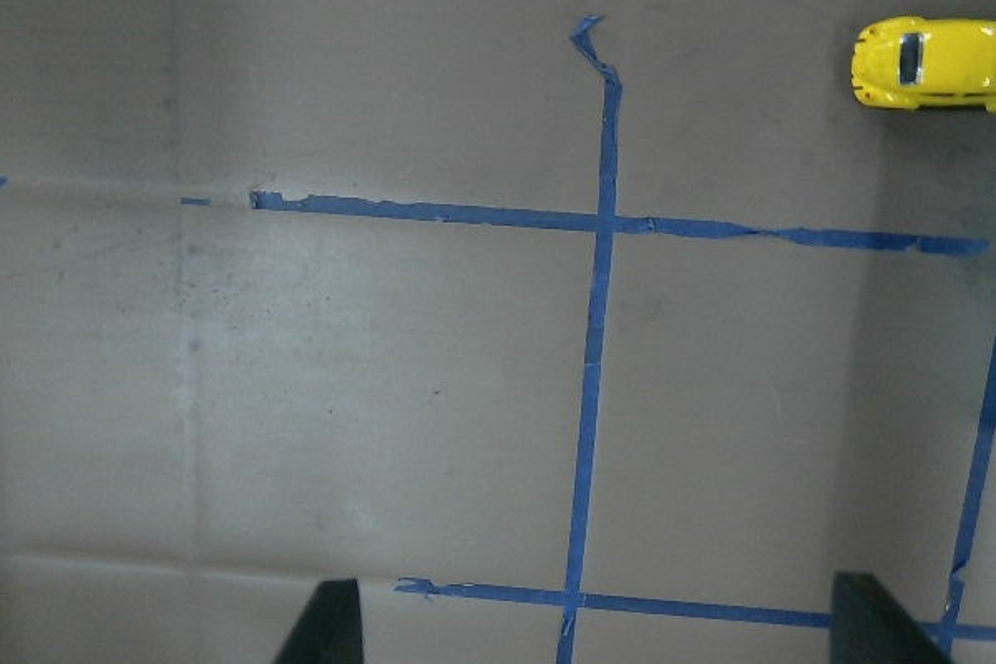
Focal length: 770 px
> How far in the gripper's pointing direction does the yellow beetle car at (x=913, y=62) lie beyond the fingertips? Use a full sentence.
Moving straight along its axis, the tool tip reaches the level of the yellow beetle car at (x=913, y=62) after 24.5 centimeters.
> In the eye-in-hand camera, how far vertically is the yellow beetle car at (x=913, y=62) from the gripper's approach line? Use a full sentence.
To bring the jaws onto the yellow beetle car at (x=913, y=62) vertically in the wrist view, the gripper should travel 16.5 centimeters up.
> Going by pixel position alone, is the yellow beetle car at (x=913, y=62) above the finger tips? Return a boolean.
True.
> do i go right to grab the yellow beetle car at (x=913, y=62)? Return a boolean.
True
